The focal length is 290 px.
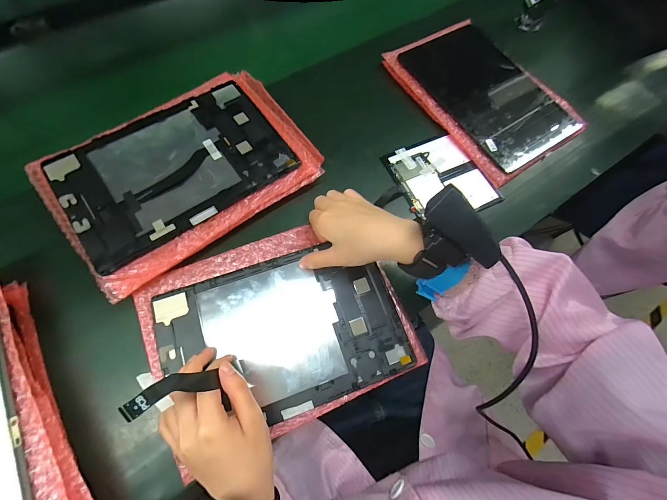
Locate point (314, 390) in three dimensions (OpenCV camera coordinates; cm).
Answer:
(-1.9, 14.4, 30.1)

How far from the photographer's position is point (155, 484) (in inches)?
10.75

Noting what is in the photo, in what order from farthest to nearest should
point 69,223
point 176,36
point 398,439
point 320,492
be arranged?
point 176,36 → point 398,439 → point 320,492 → point 69,223

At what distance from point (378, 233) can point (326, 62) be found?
1.119 feet

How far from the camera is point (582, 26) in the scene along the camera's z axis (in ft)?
1.711

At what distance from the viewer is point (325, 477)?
375mm

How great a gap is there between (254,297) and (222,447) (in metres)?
0.142

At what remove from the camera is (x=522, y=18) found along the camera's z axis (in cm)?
51.9

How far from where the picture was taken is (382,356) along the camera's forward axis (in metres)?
0.317

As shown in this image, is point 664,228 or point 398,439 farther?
point 664,228

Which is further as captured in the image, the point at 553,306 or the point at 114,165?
the point at 114,165

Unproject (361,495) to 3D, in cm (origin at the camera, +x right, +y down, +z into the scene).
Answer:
(3.0, 25.8, 30.9)

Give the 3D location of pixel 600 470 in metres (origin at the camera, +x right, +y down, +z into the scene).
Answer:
(0.193, 0.159, 0.212)

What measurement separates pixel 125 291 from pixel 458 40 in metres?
0.589

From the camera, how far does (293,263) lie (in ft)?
1.122

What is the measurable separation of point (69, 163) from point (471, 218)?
0.433 meters

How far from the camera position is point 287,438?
459 mm

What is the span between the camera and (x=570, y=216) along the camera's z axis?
752mm

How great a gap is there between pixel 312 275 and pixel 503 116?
360mm

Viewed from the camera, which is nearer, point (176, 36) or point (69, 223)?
point (69, 223)

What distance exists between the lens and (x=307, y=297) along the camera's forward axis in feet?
1.097

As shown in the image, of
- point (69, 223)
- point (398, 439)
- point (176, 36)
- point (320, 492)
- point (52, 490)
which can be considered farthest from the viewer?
point (176, 36)

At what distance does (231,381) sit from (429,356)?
0.373 meters
